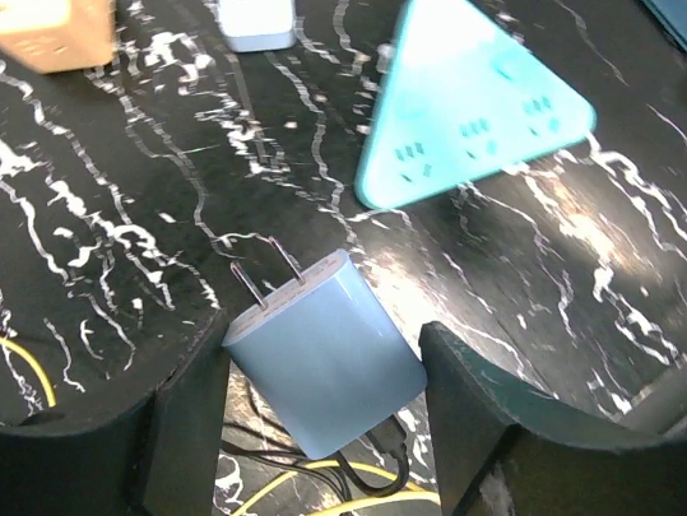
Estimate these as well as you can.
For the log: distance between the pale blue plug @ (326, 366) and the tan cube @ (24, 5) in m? 0.278
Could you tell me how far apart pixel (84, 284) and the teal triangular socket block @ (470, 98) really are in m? 0.272
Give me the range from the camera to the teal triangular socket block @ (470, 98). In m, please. 0.298
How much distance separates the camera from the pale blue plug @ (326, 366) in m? 0.130
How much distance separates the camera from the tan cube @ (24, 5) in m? 0.271
